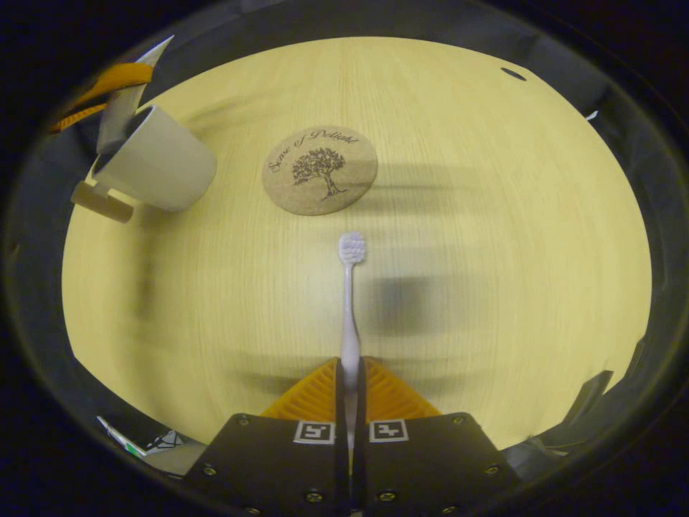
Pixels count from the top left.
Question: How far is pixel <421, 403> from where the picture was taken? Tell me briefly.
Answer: From the lens, pixel <421, 403> is about 8.3 centimeters away.

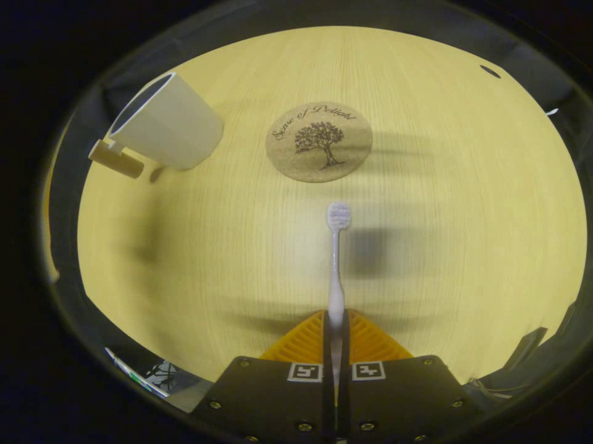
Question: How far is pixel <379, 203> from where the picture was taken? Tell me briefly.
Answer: From the lens, pixel <379, 203> is about 14.3 centimeters away.

